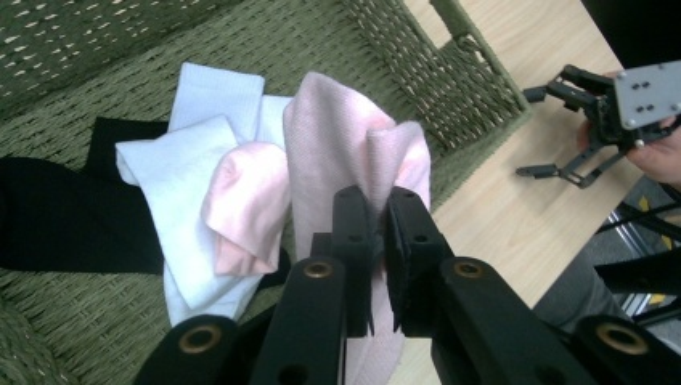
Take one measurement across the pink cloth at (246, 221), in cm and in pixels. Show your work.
Physical size ≈ 9.9 cm
Endpoints: (246, 143), (246, 275)
Size in pixels = 275 − 143 = 132 px
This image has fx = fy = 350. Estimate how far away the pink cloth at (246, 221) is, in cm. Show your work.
Depth = focal length × physical size ÷ size in pixels = 350 × 9.9 ÷ 132 = 26.2 cm
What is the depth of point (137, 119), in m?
0.288
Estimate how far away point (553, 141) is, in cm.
44.2
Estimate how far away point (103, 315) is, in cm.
26.3
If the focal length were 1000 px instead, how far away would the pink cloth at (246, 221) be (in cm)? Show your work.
Depth = focal length × physical size ÷ size in pixels = 1000 × 9.9 ÷ 132 = 75.0 cm
